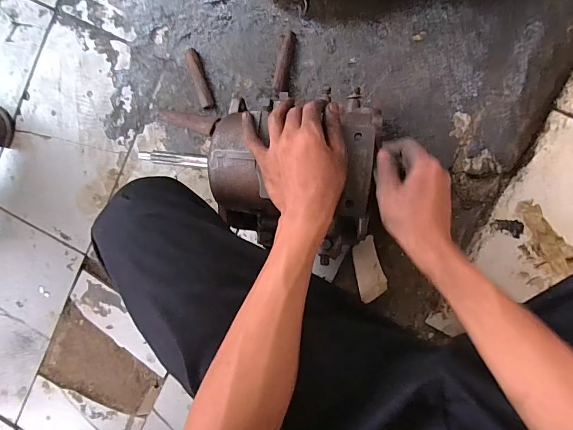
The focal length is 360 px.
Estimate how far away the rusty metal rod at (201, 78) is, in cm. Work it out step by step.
Edge pixels: (189, 47), (209, 109)
Real size ≈ 11.5 cm
Size in pixels = √((209 − 189)² + (109 − 47)²) = 65 px
Distance = focal length × real size ÷ size in pixels = 360 × 11.5 ÷ 65 = 63.7 cm
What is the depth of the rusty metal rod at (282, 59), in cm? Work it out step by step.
Edge pixels: (289, 31), (279, 94)
Real size ≈ 10.9 cm
Size in pixels = √((289 − 279)² + (94 − 31)²) = 64 px
Distance = focal length × real size ÷ size in pixels = 360 × 10.9 ÷ 64 = 61.3 cm
